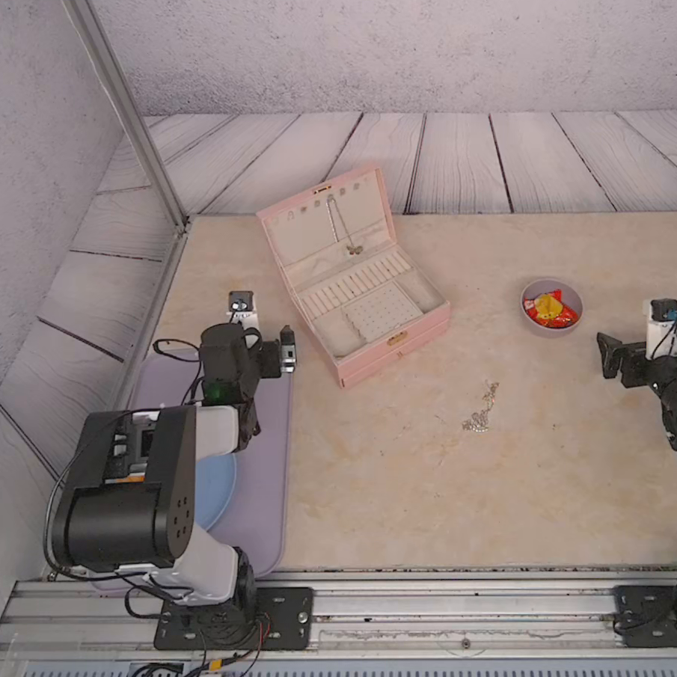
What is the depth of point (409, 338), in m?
0.978
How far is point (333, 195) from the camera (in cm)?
97.0
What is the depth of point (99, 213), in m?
0.970
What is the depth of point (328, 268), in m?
1.029
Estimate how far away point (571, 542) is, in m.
0.812
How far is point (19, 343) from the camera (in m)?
0.778
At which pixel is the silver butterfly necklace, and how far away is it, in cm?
(331, 201), 97.8 cm
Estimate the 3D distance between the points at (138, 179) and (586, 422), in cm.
95.5
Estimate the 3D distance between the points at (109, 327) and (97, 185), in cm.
25.2
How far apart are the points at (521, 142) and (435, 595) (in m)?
0.799
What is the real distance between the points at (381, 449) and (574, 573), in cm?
33.1
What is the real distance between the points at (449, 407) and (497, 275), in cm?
30.5
